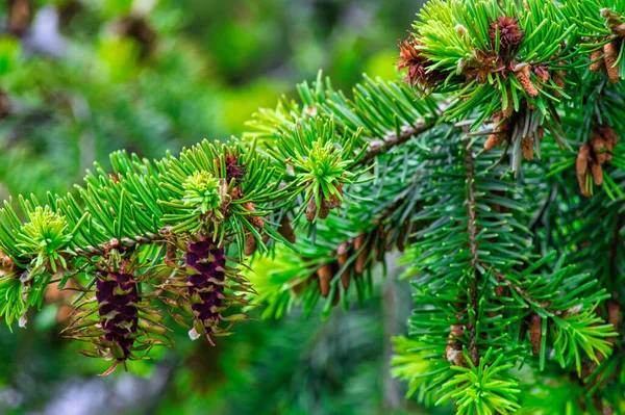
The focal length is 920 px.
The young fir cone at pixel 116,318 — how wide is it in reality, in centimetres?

About 3.8 cm.

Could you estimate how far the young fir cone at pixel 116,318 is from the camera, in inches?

About 15.0 in.

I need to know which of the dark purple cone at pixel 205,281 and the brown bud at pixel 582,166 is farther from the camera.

The brown bud.

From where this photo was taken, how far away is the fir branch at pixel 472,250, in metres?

About 0.440 m.

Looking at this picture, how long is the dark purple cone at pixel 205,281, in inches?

About 1.5 in.

